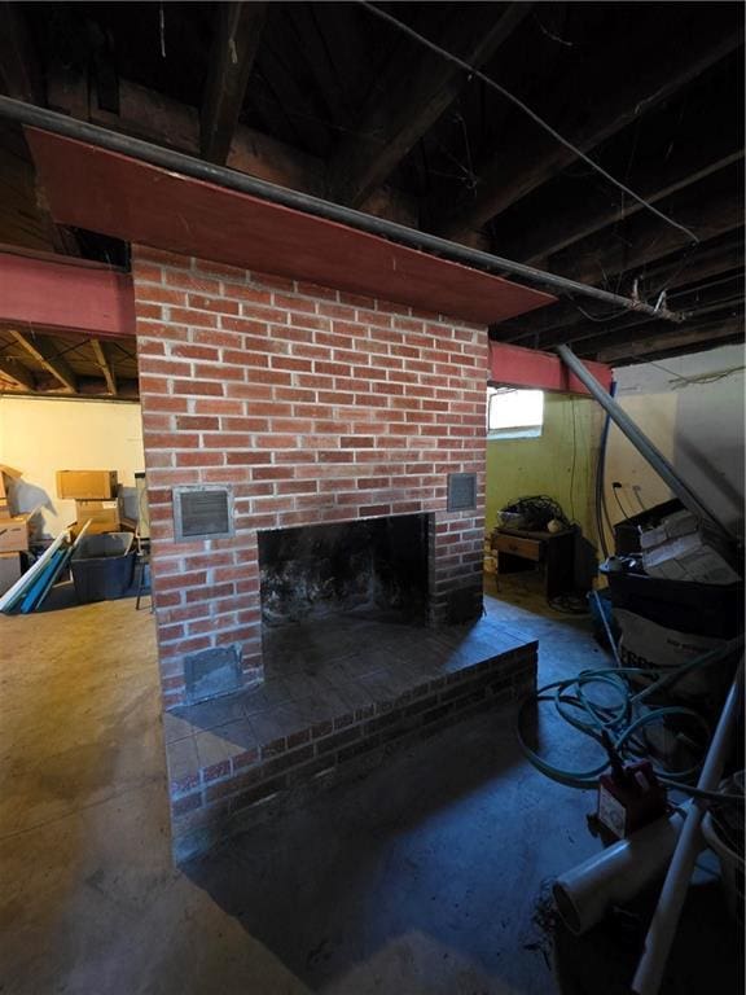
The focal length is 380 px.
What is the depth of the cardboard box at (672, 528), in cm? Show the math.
Opposite edges: (639, 541), (696, 519)
Real size ≈ 39.3 cm
Size in the image = √((696 - 639)² + (541 - 519)²) = 61 px
Depth = focal length × real size / size in the image = 380 × 39.3 / 61 = 244.8 cm
